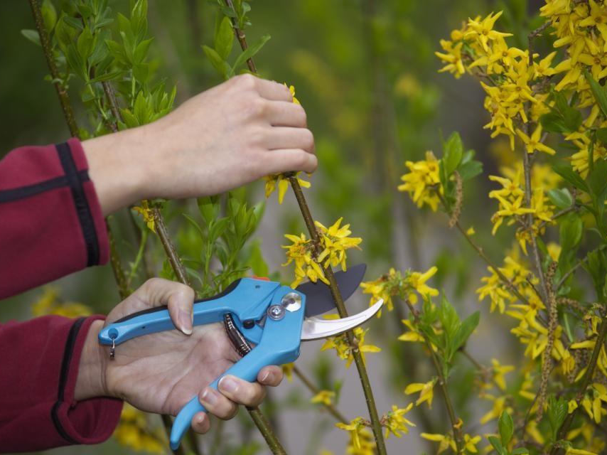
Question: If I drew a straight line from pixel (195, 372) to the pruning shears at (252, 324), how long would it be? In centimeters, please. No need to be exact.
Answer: 6 centimeters

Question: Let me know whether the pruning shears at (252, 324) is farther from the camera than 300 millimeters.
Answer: yes

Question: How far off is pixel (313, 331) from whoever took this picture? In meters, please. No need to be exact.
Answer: 0.68 meters

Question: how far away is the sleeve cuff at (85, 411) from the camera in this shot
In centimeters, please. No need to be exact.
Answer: 76 centimeters

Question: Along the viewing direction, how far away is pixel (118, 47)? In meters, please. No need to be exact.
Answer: 0.70 meters

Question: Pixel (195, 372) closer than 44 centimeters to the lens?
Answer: no

